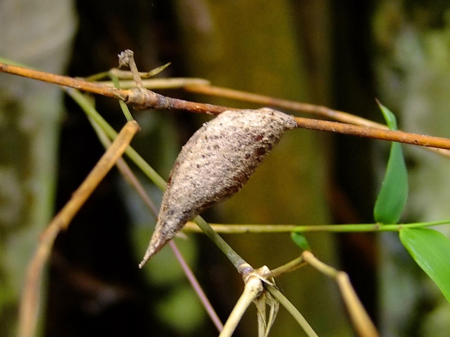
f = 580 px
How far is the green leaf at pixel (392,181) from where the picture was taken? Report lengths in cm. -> Approx. 8.0 centimetres
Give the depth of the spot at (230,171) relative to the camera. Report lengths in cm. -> Approx. 6.3 centimetres
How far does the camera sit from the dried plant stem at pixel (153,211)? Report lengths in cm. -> Approx. 8.4 centimetres
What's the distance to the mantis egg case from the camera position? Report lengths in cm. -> Approx. 6.2 centimetres
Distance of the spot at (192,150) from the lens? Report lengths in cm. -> Approx. 6.3 centimetres
